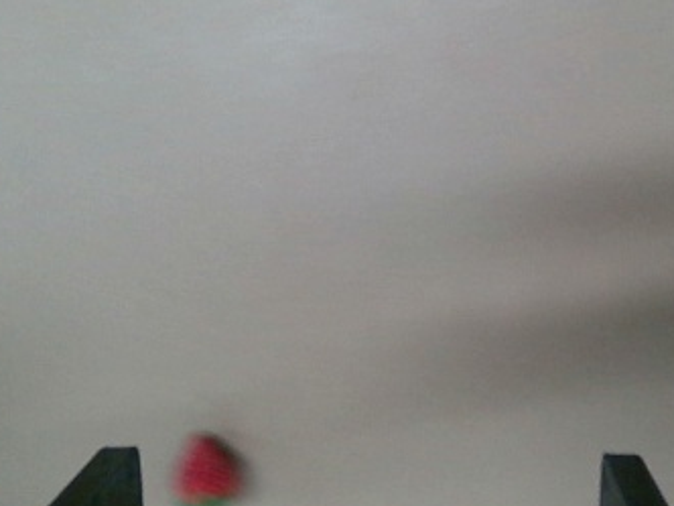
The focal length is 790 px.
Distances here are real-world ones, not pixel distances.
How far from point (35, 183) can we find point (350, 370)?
0.604ft

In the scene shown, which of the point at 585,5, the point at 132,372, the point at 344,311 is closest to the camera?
the point at 585,5

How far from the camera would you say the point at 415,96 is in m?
0.358

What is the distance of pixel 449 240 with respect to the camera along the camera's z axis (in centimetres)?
37.0

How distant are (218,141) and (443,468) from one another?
196 millimetres

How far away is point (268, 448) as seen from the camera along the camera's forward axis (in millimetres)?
418

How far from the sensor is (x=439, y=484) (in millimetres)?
400

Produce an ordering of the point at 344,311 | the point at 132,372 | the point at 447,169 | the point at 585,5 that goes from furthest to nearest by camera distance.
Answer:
the point at 132,372 > the point at 344,311 > the point at 447,169 > the point at 585,5

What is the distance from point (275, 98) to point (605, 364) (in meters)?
0.202

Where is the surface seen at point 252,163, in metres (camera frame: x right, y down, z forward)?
(-0.040, -0.044, 0.384)

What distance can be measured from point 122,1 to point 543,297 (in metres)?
0.245

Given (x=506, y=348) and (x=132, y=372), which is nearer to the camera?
(x=506, y=348)

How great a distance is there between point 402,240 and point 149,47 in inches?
6.02

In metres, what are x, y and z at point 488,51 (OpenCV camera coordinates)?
(0.069, -0.091, 0.346)

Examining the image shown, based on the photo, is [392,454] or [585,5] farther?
[392,454]

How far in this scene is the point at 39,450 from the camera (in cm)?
44.9

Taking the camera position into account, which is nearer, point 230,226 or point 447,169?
point 447,169

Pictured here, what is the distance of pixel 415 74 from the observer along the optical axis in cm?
35.6

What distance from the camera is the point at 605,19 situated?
1.084ft

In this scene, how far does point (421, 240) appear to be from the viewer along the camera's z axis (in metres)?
0.374

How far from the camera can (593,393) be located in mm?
371

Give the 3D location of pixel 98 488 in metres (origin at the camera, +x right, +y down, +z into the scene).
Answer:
(-0.039, 0.039, 0.141)

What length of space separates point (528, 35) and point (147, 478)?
0.983ft
